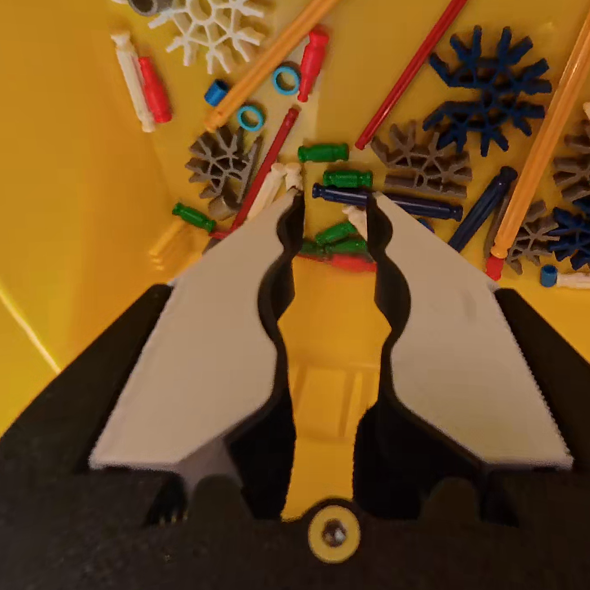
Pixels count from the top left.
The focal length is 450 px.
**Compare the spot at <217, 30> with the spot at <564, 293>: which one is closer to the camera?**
spot at <217, 30>

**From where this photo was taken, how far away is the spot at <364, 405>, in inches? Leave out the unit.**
5.9

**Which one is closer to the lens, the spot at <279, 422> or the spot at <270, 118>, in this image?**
spot at <279, 422>

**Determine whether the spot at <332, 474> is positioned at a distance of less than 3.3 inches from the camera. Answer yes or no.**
No.

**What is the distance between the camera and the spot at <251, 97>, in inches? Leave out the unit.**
5.9

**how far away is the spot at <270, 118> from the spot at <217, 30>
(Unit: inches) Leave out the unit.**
1.2

